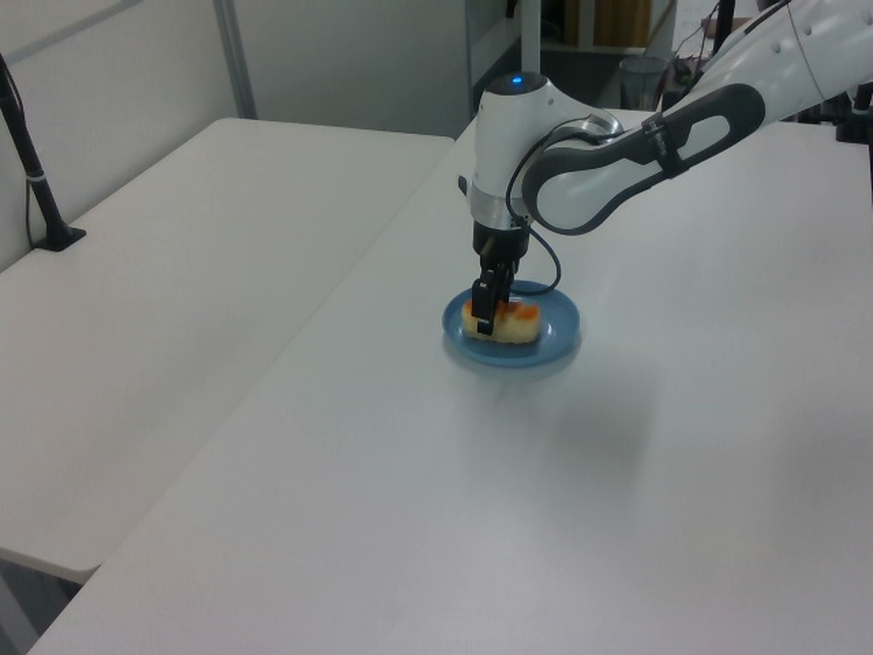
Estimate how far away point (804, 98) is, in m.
0.829
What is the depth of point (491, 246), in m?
1.060
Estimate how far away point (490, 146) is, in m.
0.971
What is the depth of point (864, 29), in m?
0.774
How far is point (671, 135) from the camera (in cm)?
83.8
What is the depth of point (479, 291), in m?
1.072
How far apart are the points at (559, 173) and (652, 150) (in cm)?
9.7
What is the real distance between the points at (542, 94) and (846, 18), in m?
0.310
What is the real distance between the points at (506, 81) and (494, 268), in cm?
24.1
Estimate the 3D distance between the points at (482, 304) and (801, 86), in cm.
45.2
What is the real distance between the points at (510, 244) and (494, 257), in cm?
2.8
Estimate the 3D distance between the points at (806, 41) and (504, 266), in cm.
45.0
